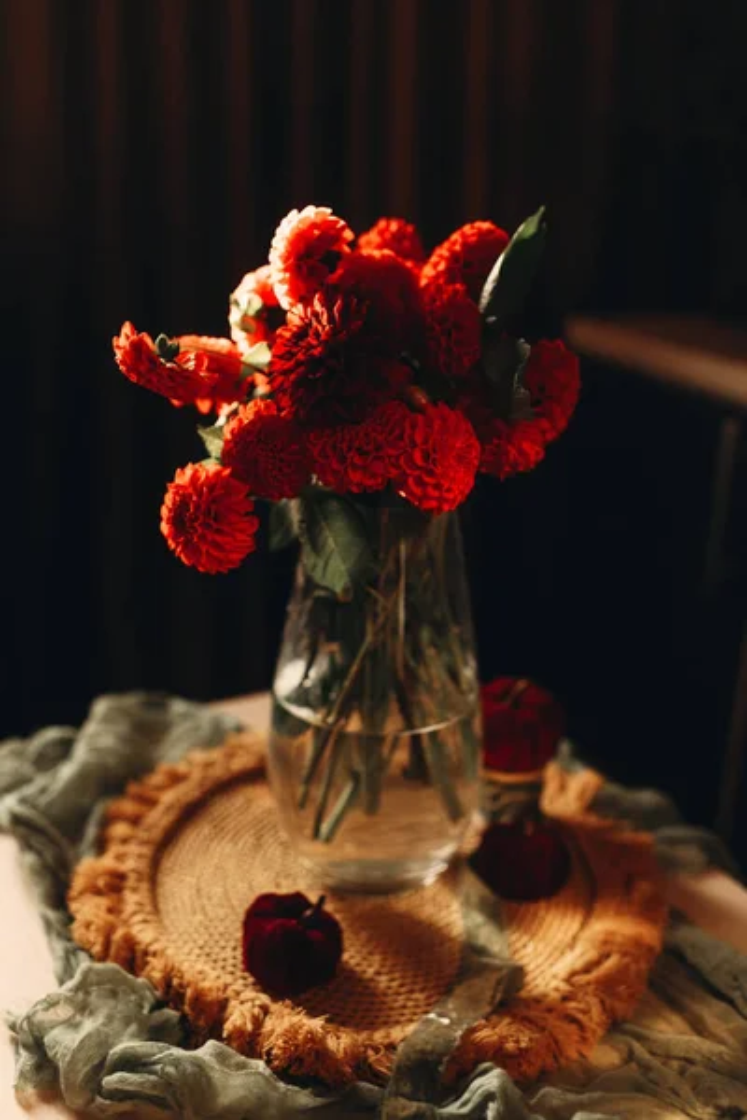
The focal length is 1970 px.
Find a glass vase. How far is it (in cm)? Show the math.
Location: (381, 712)
Edges: (363, 887), (400, 510)
Size in the image = sqrt((400 - 363)^2 + (887 - 510)^2) = 379 px
Actual size ≈ 23.2 cm
Depth = focal length * actual size / size in the image = 1970 * 23.2 / 379 = 120.6 cm
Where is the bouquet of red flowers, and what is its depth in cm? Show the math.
Location: (366, 497)
Edges: (361, 234), (383, 878)
Size in the image = sqrt((383 - 361)^2 + (878 - 234)^2) = 644 px
Actual size ≈ 36.8 cm
Depth = focal length * actual size / size in the image = 1970 * 36.8 / 644 = 112.6 cm
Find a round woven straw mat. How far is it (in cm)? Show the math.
Location: (389, 938)
Edges: (75, 887), (647, 971)
Size in the image = sqrt((647 - 75)^2 + (971 - 887)^2) = 578 px
Actual size ≈ 35.4 cm
Depth = focal length * actual size / size in the image = 1970 * 35.4 / 578 = 120.7 cm
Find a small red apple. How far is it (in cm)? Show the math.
Location: (290, 943)
Edges: (258, 896), (320, 982)
Size in the image = sqrt((320 - 258)^2 + (982 - 896)^2) = 106 px
Actual size ≈ 6.1 cm
Depth = focal length * actual size / size in the image = 1970 * 6.1 / 106 = 113.4 cm
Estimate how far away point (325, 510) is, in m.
1.13
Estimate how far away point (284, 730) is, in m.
1.22
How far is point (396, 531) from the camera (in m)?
1.15
